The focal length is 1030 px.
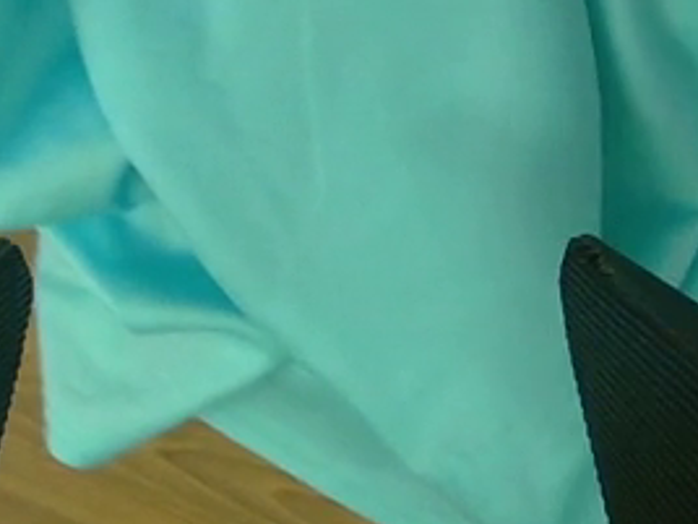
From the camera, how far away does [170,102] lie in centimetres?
24.9

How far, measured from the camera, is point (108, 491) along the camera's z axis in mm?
377

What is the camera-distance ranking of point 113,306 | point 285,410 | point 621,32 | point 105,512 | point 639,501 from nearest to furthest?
point 639,501 < point 621,32 < point 113,306 < point 285,410 < point 105,512

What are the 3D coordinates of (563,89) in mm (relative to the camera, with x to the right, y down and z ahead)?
(46, -37, 215)

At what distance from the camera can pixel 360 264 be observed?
0.248 metres

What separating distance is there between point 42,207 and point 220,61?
65mm

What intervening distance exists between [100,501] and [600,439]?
0.922 ft

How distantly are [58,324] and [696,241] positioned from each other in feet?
0.641

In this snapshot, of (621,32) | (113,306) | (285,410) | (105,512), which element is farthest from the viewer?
(105,512)

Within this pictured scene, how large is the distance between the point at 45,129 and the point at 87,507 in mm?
175

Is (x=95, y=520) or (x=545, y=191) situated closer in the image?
(x=545, y=191)

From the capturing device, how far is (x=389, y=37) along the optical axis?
22.6cm

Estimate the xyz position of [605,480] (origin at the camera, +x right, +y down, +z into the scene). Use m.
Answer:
(0.033, 0.027, 0.135)

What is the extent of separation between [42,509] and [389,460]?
6.32 inches

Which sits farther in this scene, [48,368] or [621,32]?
[48,368]

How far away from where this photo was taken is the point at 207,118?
24.8cm

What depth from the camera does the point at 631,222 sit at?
23.4 centimetres

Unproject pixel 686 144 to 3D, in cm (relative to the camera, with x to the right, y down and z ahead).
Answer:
(7.4, -2.6, 22.3)

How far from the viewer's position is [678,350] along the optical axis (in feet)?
0.342

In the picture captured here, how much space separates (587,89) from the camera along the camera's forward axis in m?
0.217

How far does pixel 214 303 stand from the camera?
0.284 meters

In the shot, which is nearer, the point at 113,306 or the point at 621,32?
the point at 621,32

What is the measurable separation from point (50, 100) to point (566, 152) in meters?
0.134
